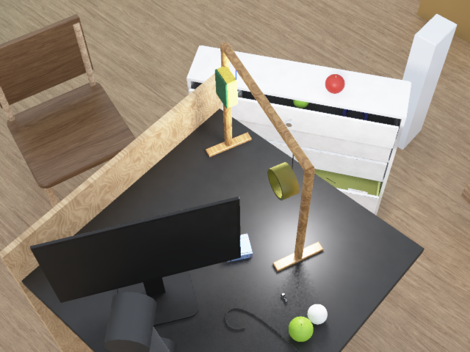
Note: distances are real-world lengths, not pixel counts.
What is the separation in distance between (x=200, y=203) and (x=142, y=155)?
24.3 centimetres

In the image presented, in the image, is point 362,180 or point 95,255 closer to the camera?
point 95,255

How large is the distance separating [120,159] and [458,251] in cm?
169.9

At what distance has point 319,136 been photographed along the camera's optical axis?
9.074 ft

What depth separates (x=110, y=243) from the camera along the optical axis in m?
1.692

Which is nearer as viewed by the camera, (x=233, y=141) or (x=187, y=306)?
(x=187, y=306)

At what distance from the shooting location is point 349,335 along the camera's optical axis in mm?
1952

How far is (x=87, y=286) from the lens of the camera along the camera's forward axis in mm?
1840

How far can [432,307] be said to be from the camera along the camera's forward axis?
2.911 metres

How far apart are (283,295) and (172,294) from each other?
32.9cm

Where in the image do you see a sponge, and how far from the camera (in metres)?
(226, 86), 1.962 metres

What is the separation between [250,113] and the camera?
269.4 cm

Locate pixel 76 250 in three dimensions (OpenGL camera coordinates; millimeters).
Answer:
(-389, -182, -1674)

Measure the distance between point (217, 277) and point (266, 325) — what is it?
0.687ft

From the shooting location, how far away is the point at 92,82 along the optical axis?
3.010 meters

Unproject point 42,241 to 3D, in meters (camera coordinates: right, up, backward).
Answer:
(-0.571, -0.195, -2.034)

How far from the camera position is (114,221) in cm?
217.5
